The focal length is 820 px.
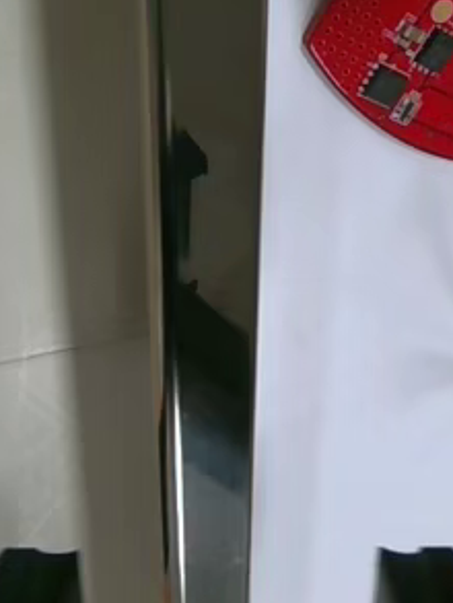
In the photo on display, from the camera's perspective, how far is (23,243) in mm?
112

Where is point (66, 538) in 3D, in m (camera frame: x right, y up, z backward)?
(-0.027, -0.039, -0.144)

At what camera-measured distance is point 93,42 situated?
10.0 centimetres

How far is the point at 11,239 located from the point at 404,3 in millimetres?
63

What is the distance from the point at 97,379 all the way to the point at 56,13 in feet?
0.188

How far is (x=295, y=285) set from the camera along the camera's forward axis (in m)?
0.133

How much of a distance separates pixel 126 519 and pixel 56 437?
2.4 cm

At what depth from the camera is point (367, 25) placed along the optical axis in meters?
0.109

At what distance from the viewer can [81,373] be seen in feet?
0.417

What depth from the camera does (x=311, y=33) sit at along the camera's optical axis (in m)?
0.109

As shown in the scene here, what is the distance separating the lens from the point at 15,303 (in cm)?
11.6

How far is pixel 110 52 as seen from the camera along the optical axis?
0.334ft

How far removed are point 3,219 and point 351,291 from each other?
0.060 meters

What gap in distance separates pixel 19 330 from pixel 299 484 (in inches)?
2.60

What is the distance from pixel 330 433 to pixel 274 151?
6.0 cm

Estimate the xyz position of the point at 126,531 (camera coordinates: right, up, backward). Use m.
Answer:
(-0.017, -0.039, -0.149)

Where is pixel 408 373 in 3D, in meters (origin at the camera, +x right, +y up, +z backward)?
(0.034, -0.013, -0.155)

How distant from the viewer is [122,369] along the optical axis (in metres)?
0.130
